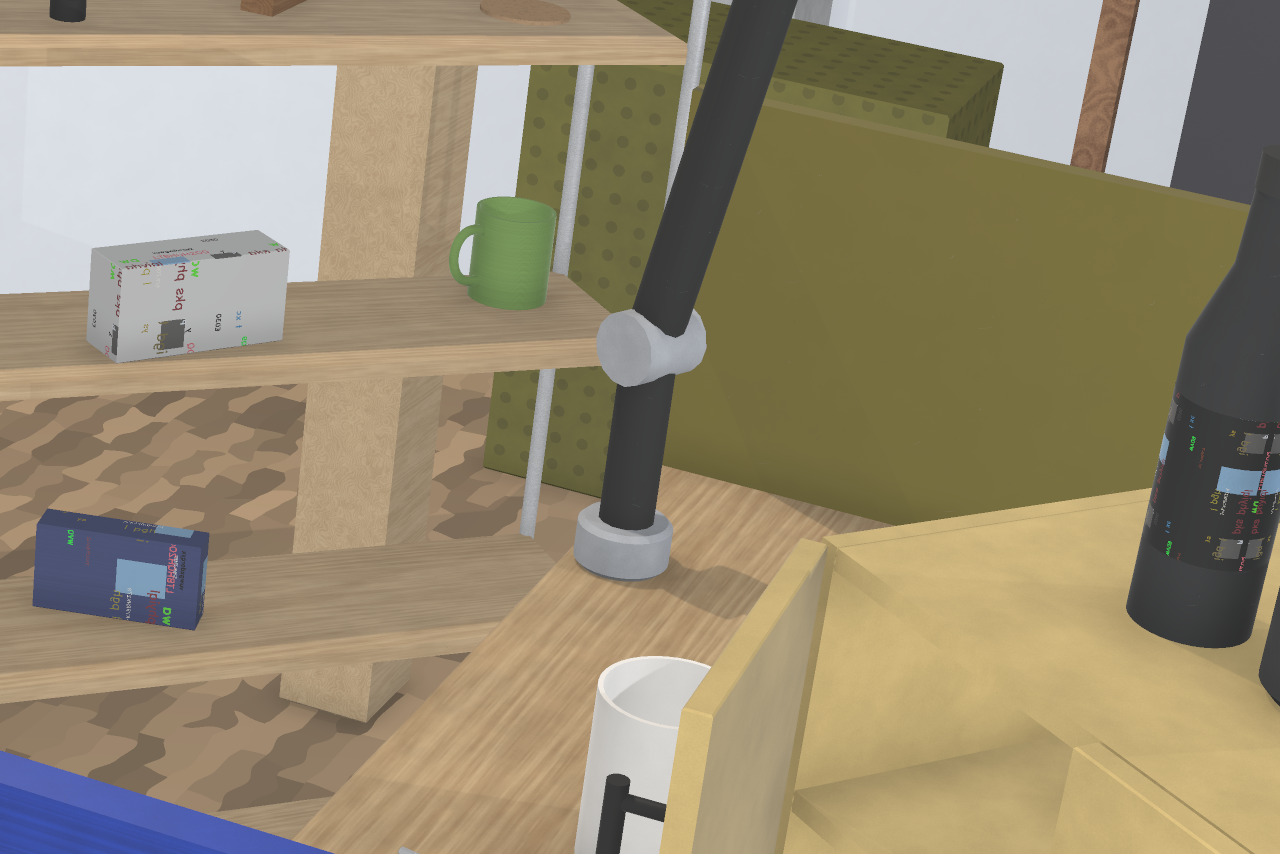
Please tell me the depth of point (391, 725) as seen from the camera.
10.6 ft
Is point (824, 799) at less than 6.1 ft from the camera? Answer yes or no.
yes
Can you tell if point (629, 358) is closer to the camera than point (24, 25)? Answer yes or no.
yes
Who's closer to the camera, point (870, 707) or point (645, 273)?
point (870, 707)
Distance from camera to point (600, 557): does it exceed 5 ft? Answer yes or no.
yes
Point (24, 25) and point (600, 557): distance?
2.7 ft
How far off is point (645, 273) from point (391, 725)?
4.9 ft
